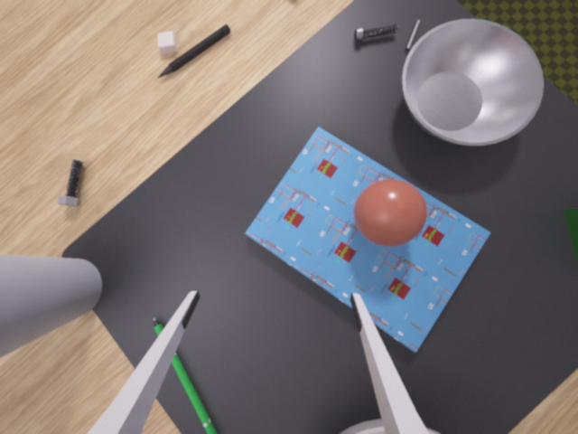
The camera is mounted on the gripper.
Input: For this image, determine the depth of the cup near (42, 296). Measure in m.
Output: ~0.181m
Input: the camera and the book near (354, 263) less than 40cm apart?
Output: yes
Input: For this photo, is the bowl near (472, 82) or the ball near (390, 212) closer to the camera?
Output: the ball
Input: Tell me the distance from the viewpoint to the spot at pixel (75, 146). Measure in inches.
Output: ~10.4in
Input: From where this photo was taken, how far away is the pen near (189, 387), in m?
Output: ~0.223m
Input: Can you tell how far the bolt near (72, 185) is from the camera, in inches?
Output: ~9.7in
